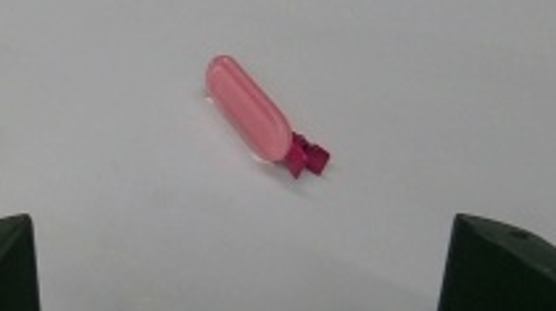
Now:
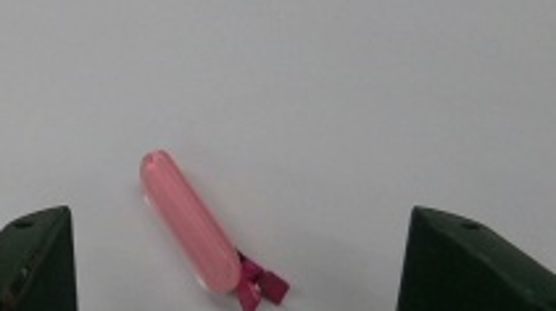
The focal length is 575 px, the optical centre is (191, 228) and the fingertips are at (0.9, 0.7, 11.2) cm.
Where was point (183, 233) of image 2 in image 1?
[242, 116]
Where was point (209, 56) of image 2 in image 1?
[264, 2]
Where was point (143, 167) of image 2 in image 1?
[209, 71]
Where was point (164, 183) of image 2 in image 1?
[228, 79]
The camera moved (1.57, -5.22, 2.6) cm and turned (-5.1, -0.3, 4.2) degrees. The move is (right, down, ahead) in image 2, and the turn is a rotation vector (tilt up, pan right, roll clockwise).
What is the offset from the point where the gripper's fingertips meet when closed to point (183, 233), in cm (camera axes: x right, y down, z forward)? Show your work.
Match in image 1: (242, 116)
Lens distortion: small
With the camera's turn undone = (242, 116) rotated by (5.1, 0.3, -4.2) degrees = (236, 58)
Disparity in y = 58 − 233 = -175 px
Pixels from centre = 58 − 228 = -170 px
Depth = (focal length × move down − pixels from centre × move ahead) / disparity = (575 × (-5.22) − (-170) × 2.6) / (-175) = (-3001.5 − (-442)) / (-175) = -2559.5 / (-175) = 14.6 cm
Right of the camera = (x − centre x) × depth / focal length = (183 − 191) × 14.6 / 575 = -0.2 cm
Down from the camera = (y − centre y) × depth / focal length = (233 − 228) × 14.6 / 575 = 0.1 cm
From the fingertips = (right, down, depth) − fingertips = (-0.2, 0.1, 14.6) − (0.9, 0.7, 11.2) = (-1.1, -0.6, 3.4) cm
Between the fingers? no
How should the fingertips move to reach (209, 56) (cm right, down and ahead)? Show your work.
Match in image 1: (264, 2)
Lens distortion: small
With the camera's turn undone = (264, 2) rotated by (5.1, 0.3, -4.2) degrees = (251, -65)
Disparity in y = -65 − 56 = -121 px
Pixels from centre = -65 − 228 = -293 px
Depth = (focal length × move down − pixels from centre × move ahead) / disparity = (575 × (-5.22) − (-293) × 2.6) / (-121) = (-3001.5 − (-761.8)) / (-121) = -2239.7 / (-121) = 18.5 cm
Right of the camera = (x − centre x) × depth / focal length = (209 − 191) × 18.5 / 575 = 0.6 cm
Down from the camera = (y − centre y) × depth / focal length = (56 − 228) × 18.5 / 575 = -5.5 cm
From the fingertips = (right, down, depth) − fingertips = (0.6, -5.5, 18.5) − (0.9, 0.7, 11.2) = (-0.3, -6.2, 7.3) cm
Between the fingers? no
